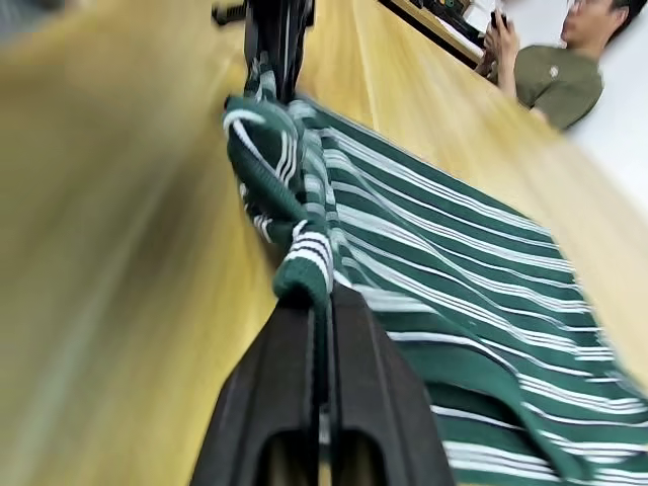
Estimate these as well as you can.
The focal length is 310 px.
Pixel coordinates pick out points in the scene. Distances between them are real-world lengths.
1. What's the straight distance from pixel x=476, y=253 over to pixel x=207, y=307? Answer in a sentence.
The actual distance between pixel x=476, y=253 and pixel x=207, y=307 is close to 0.208 m.
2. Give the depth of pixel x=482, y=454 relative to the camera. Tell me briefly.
The depth at pixel x=482, y=454 is 0.131 m.
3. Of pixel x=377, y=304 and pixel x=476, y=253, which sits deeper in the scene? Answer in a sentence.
Of the two, pixel x=377, y=304 and pixel x=476, y=253, the farther is pixel x=476, y=253.
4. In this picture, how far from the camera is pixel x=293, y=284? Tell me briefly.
The depth at pixel x=293, y=284 is 0.077 m.
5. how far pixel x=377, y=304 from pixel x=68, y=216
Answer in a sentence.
Measured in 3D, the distance from pixel x=377, y=304 to pixel x=68, y=216 is 0.138 m.
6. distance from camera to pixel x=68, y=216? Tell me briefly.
The depth at pixel x=68, y=216 is 0.125 m.
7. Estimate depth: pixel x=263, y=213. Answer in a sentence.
Seen from the camera, pixel x=263, y=213 lies at a depth of 0.157 m.
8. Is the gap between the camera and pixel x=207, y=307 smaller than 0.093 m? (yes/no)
No
